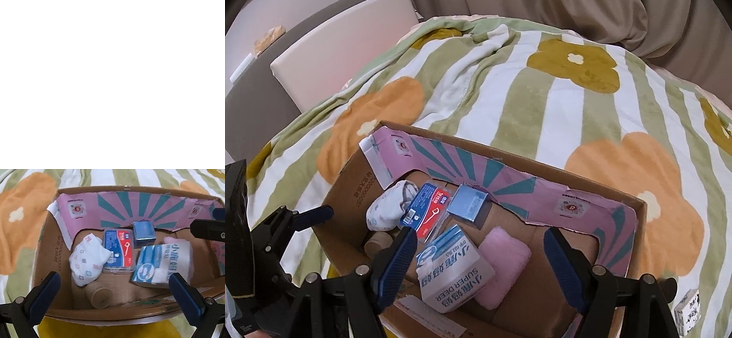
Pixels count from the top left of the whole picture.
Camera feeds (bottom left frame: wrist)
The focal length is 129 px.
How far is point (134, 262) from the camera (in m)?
0.204
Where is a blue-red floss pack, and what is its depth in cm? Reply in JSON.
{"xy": [119, 250], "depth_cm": 20.8}
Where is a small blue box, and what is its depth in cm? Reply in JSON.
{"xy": [144, 232], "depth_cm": 22.2}
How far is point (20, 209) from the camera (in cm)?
24.9
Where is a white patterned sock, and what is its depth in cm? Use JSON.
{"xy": [86, 259], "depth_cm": 17.4}
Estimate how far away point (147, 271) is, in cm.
18.5
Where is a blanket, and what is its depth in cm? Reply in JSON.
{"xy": [10, 225], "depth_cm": 21.8}
